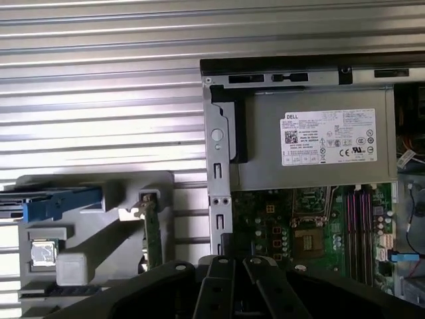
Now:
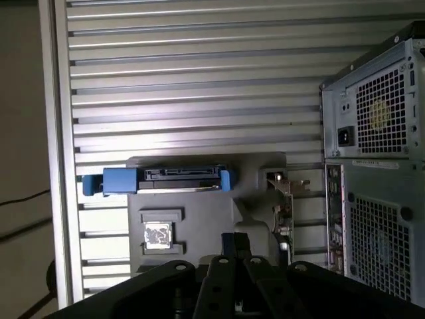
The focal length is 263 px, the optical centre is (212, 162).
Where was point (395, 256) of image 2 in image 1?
hidden
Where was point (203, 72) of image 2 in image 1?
[95, 92]
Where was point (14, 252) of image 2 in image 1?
out of view
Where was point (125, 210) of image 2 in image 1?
[16, 227]
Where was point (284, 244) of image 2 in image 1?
[143, 265]
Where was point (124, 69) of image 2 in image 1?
[19, 88]
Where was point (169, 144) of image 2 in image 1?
[61, 162]
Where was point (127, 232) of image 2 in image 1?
[19, 248]
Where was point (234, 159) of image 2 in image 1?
[121, 178]
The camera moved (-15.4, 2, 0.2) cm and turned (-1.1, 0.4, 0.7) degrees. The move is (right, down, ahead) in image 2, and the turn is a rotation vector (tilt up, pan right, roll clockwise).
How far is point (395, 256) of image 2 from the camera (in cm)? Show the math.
In image 1: hidden, so can't triangulate
Depth ≈ 22.3 cm
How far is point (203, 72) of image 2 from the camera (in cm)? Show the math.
In image 1: (95, 92)
Lens distortion: small
Corrected for the turn = (95, 92) rotated by (1.1, -0.4, -0.7) degrees = (91, 88)
Disparity in x = 91 - 203 = -112 px
Pixels from centre = 91 - 212 = -121 px
Depth = (focal length · move right - pixels from centre · move ahead) / disparity = (263 · (-15.4) - (-121) · 0.2) / (-112) = (-4050.2 - (-24.2)) / (-112) = -4026 / (-112) = 35.9 cm
